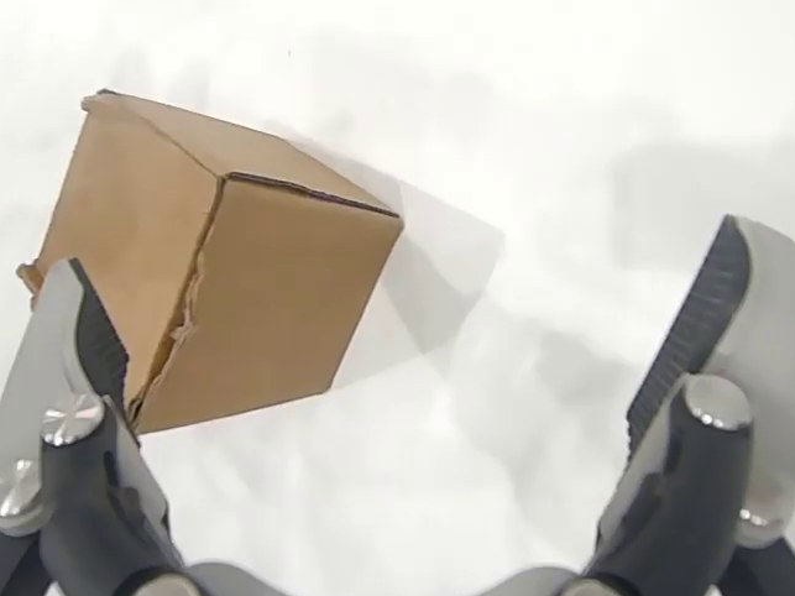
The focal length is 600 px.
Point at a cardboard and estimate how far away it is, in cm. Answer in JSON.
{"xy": [236, 262], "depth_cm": 16.0}
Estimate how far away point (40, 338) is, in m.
0.093
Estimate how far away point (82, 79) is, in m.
0.364
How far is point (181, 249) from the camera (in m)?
0.152
